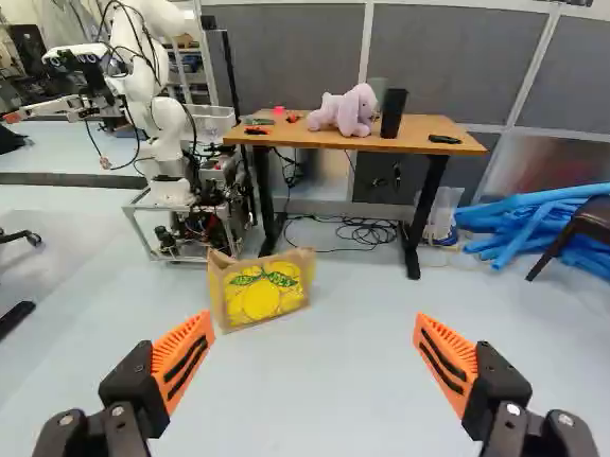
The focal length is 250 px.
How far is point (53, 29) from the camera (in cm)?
431.0
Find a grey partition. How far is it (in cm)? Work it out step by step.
Location: (452, 64)
Edge pixels: (369, 57), (527, 70)
Size in the image = √((527 - 369)² + (70 - 57)²) = 159 px
Actual size ≈ 80.0 cm
Distance from the camera = focal length × actual size / size in the image = 250 × 80.0 / 159 = 125.8 cm
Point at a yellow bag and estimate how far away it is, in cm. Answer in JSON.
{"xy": [266, 297], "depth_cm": 117.4}
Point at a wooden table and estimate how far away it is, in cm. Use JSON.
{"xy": [420, 145], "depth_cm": 101.0}
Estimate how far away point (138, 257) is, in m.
1.573
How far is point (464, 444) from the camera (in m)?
0.828
